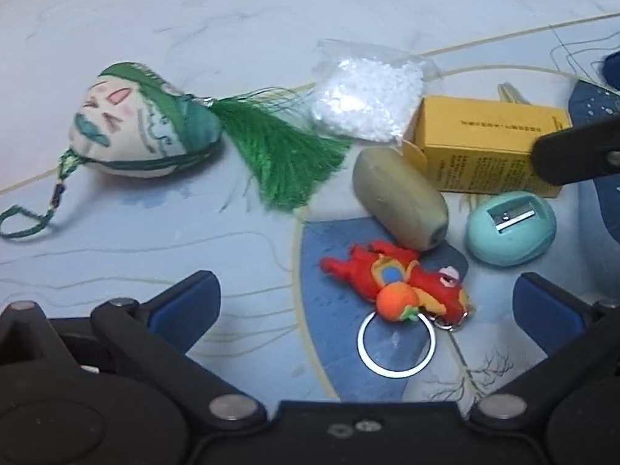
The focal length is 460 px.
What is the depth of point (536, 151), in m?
0.15
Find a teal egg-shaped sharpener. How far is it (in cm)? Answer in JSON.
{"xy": [513, 228], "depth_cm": 17.4}
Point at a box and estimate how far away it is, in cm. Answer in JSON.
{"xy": [465, 145], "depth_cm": 18.4}
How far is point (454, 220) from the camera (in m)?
0.20
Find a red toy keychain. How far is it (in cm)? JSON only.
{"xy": [377, 269], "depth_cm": 16.4}
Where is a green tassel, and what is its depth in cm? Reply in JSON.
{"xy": [288, 158], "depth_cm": 20.9}
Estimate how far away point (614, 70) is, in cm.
18.4
